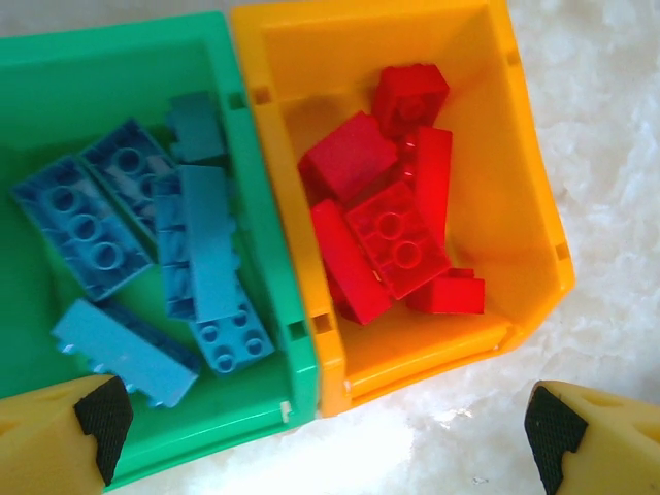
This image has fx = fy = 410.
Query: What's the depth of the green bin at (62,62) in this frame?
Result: 0.141 metres
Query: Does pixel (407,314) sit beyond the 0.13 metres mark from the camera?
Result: Yes
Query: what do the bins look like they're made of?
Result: They look like molded plastic.
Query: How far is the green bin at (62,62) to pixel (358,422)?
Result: 0.226 metres
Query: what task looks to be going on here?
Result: sorting toy bricks by color
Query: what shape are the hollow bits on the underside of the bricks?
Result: round tubes
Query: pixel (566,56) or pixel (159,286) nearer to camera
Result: Pixel (159,286)
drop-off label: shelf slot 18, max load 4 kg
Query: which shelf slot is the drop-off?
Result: slot 18
